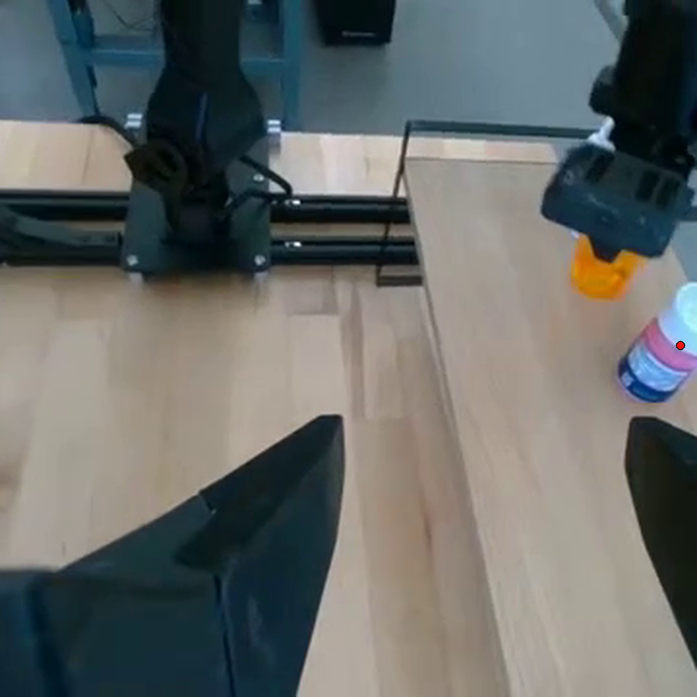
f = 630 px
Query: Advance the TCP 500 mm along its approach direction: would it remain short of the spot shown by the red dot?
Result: no
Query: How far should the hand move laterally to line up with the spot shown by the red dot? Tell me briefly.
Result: Just about 132 mm to the right.
